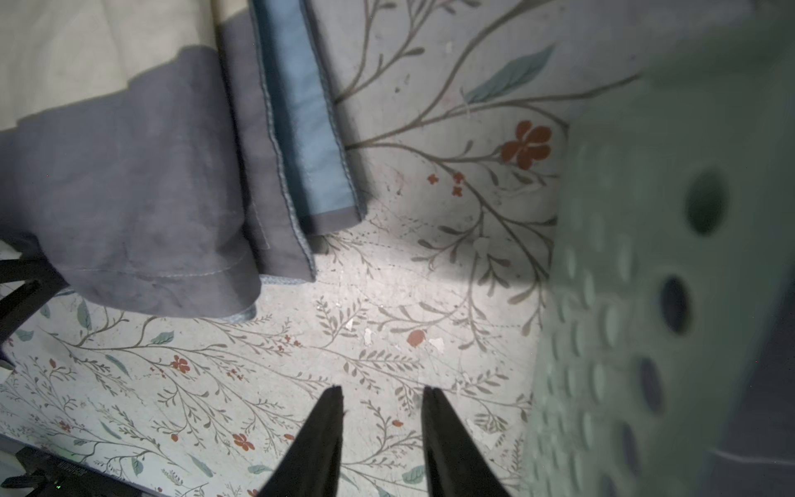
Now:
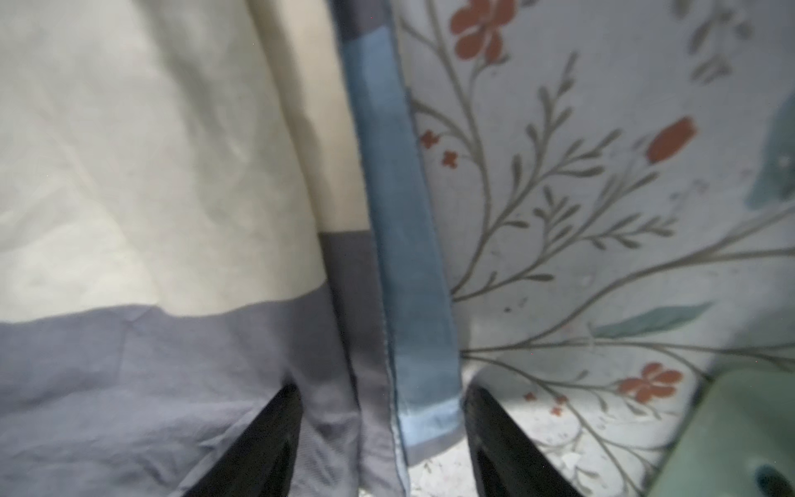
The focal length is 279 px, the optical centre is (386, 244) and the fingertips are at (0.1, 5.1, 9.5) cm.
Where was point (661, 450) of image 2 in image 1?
[555, 222]
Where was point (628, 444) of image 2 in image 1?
[524, 220]
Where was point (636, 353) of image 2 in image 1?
[506, 113]
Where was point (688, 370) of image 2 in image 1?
[554, 124]
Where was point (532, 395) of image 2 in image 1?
[434, 177]
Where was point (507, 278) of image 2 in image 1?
[391, 59]
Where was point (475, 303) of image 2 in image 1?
[373, 88]
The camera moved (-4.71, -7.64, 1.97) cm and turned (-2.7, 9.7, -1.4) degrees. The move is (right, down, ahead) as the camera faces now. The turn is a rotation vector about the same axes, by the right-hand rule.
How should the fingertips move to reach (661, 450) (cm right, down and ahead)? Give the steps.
In image 1: (555, 222)
Lens distortion: small
Corrected for the turn = (555, 222) rotated by (2.7, -9.7, 1.4) degrees = (497, 214)
Parallax in y = 214 - 450 = -236 px
Pixels from centre = 214 - 244 = -30 px
Depth = (focal length * move down - pixels from centre * move ahead) / parallax = (279 * (-7.64) - (-30) * 1.97) / (-236) = (-2131.56 - (-59.1)) / (-236) = -2072.46 / (-236) = 8.8 cm
Right of the camera ≈ 8.7 cm
Down from the camera ≈ 6.1 cm
Offset = (right, down, depth) - fingertips = (8.7, 6.1, 8.8) - (0.1, 5.1, 9.5) = (8.6, 1.0, -0.7) cm
Is that point where the fingertips would close? no
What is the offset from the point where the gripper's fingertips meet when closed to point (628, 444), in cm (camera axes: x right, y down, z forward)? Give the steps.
In image 1: (524, 220)
Lens distortion: small
Corrected for the turn = (524, 220) rotated by (2.7, -9.7, 1.4) degrees = (470, 211)
Parallax in y = 211 - 444 = -233 px
Pixels from centre = 211 - 244 = -33 px
Depth = (focal length * move down - pixels from centre * move ahead) / parallax = (279 * (-7.64) - (-33) * 1.97) / (-233) = (-2131.56 - (-65.01)) / (-233) = -2066.55 / (-233) = 8.9 cm
Right of the camera ≈ 7.8 cm
Down from the camera ≈ 5.9 cm
Offset = (right, down, depth) - fingertips = (7.8, 5.9, 8.9) - (0.1, 5.1, 9.5) = (7.7, 0.8, -0.6) cm
Is that point where the fingertips would close? no
